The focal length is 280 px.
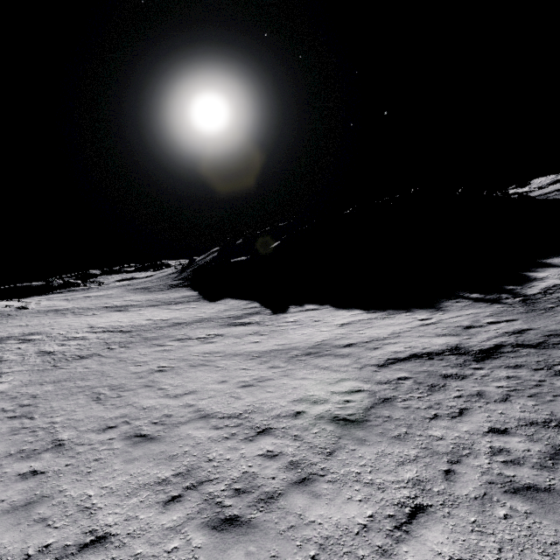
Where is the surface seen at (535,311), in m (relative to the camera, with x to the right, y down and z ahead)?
(13.66, 1.66, 14.95)

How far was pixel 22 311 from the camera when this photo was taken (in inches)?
1389

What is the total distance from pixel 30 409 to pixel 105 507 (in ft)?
23.5

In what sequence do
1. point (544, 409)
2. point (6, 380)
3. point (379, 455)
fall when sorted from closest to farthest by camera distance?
point (379, 455), point (544, 409), point (6, 380)

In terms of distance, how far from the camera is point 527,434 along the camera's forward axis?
696cm

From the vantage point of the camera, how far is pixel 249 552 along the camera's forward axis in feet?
15.4

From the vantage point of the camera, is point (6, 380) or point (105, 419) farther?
point (6, 380)

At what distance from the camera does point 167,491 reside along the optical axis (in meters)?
6.09

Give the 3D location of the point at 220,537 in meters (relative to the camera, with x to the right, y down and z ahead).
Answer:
(-1.05, 4.58, 4.97)

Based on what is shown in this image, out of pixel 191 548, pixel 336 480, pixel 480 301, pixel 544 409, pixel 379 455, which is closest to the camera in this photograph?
pixel 191 548

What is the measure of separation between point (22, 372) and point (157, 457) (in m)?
12.3

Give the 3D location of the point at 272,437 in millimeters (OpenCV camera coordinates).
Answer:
(-205, 4349, 7711)

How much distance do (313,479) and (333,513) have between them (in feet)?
2.97

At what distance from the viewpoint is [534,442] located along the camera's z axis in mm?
6668

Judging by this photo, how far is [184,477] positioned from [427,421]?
6.57m

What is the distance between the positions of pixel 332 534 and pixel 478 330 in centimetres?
1292

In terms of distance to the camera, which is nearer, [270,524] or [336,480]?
[270,524]

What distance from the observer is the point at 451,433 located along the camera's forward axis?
23.9ft

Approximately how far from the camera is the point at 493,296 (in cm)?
1864

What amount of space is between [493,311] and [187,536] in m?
18.0

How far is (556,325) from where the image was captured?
505 inches

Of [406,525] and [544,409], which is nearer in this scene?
[406,525]

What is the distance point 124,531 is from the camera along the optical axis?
521 cm
